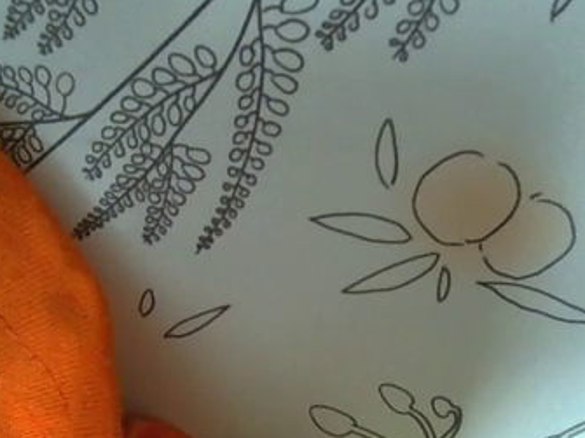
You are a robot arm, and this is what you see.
> Guess how far the point at (355,37) is from the lens. In millimetres, please.
65 millimetres
> What's the range from the camera to the point at (514,412)? In millimetres, please.
81 millimetres
> Depth of the point at (550,393) from the viewer? In millimetres, please.
79 millimetres
> Please compute the straight-line distance between the point at (550,393) and the point at (355,37). In millimetres, please.
47 millimetres
> Is the point at (414,376) less than 200 millimetres from the camera?
yes
> Tell me if the point at (477,109) is nearer to the camera than 43 millimetres.
no
> Q: distance between the point at (414,376) and the point at (65,400)? In millimetres, please.
42 millimetres
> What's the camera depth reading for the point at (65,400)? In millimetres, please.
81 millimetres
